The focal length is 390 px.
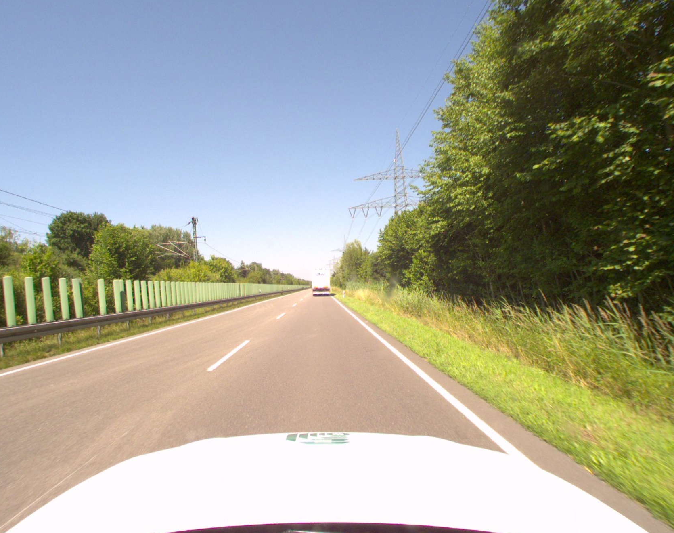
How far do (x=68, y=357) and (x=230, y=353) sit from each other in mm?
3822

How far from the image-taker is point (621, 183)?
8498 mm

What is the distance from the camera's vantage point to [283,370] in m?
6.97

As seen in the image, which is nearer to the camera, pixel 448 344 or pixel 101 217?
pixel 448 344

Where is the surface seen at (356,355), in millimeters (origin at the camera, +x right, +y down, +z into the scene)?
(388, 1934, 8522)

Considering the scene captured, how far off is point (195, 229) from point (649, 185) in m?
52.2

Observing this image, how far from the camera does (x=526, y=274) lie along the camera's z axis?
41.6ft

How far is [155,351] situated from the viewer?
926cm

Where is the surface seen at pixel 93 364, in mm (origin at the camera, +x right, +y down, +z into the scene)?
(-5045, 1991, 7682)

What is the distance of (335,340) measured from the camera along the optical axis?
1089 cm

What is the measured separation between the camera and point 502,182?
1122 cm

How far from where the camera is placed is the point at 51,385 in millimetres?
6034

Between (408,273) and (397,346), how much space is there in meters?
18.1

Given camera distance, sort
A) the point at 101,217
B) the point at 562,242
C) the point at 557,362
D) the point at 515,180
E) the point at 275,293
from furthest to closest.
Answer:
the point at 101,217 > the point at 275,293 > the point at 562,242 > the point at 515,180 > the point at 557,362

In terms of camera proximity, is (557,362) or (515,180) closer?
(557,362)

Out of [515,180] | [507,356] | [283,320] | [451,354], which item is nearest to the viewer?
[451,354]

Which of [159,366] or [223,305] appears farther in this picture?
[223,305]

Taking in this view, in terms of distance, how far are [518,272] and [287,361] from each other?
876 centimetres

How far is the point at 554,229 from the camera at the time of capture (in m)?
11.1

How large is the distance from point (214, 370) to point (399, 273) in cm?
2341

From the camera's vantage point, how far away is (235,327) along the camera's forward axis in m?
14.8

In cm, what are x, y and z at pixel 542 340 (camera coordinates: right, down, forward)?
(378, 137, 748)

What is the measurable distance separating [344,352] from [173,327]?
30.4ft
